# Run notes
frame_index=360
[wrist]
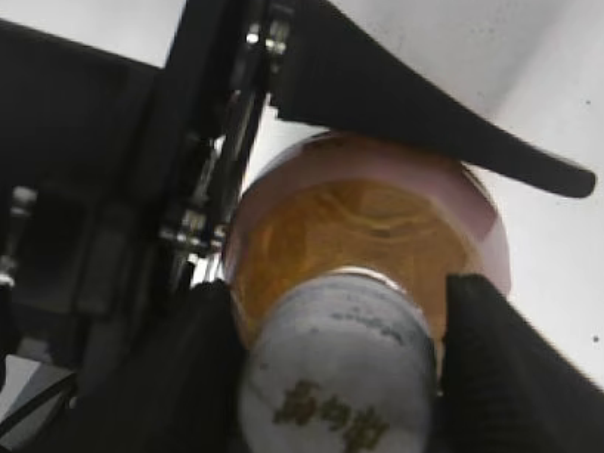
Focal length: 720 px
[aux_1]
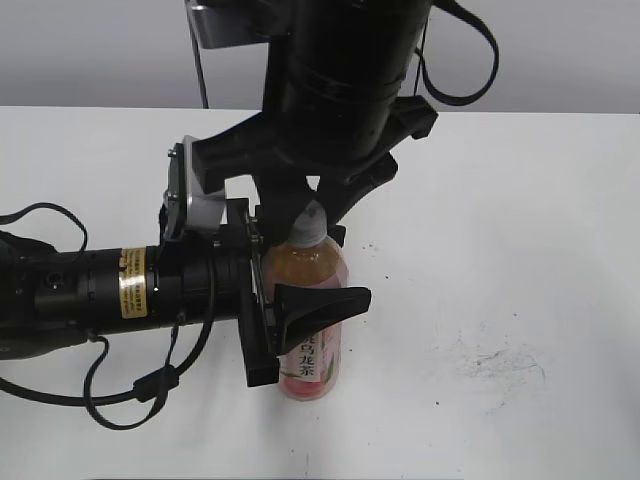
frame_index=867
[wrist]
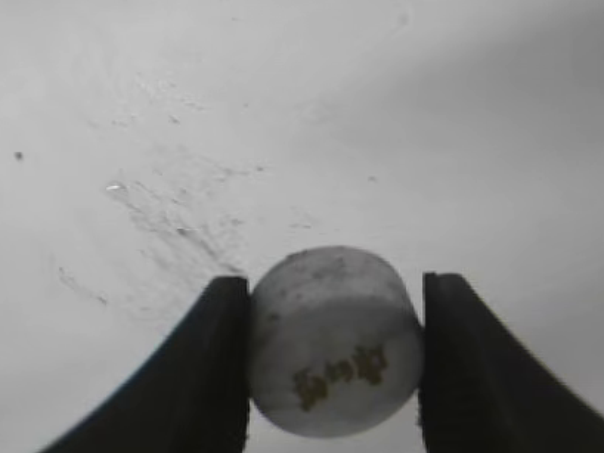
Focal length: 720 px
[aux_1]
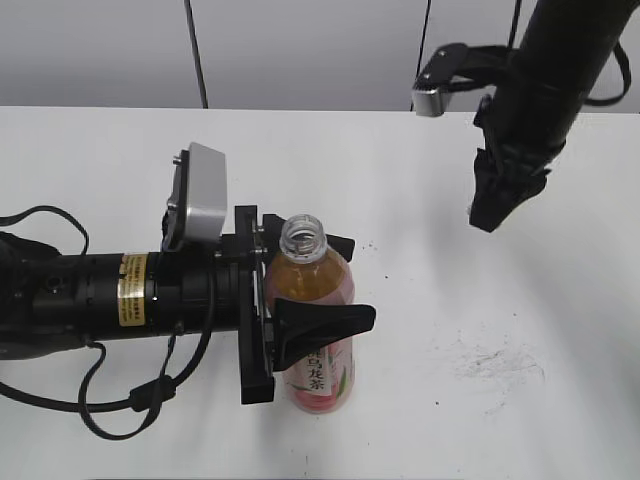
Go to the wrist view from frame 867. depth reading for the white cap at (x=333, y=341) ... 109 mm
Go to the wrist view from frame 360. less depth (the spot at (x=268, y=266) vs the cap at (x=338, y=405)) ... the cap at (x=338, y=405)
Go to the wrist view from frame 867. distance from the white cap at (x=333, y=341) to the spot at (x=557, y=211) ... 164 mm
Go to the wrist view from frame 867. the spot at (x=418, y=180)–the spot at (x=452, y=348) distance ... 162 mm
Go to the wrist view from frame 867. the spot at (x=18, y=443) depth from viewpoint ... 313 mm
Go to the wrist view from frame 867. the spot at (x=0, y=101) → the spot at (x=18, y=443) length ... 143 mm
